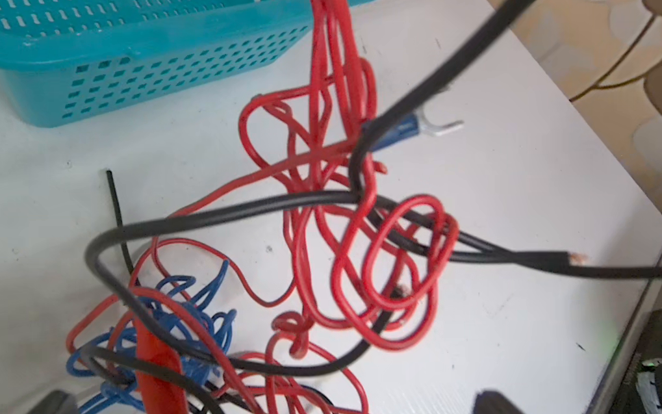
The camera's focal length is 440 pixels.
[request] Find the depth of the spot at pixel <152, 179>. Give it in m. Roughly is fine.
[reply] 0.26 m
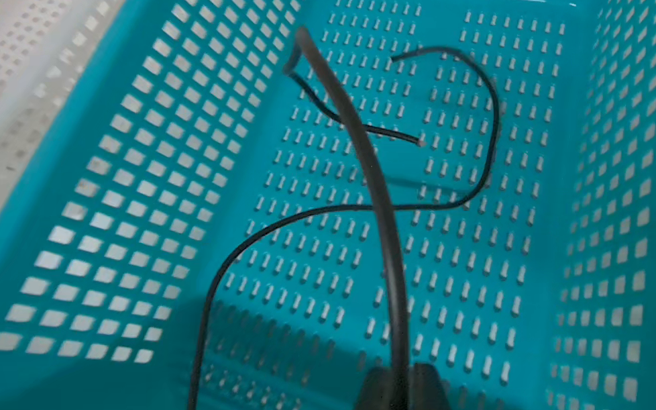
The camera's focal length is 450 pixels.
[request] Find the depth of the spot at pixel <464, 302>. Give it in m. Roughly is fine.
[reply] 0.24 m
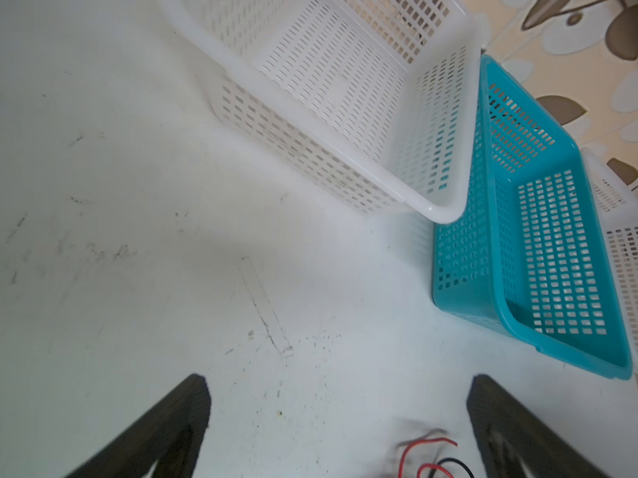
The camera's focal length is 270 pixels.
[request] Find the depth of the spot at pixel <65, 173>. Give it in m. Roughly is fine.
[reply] 0.20 m
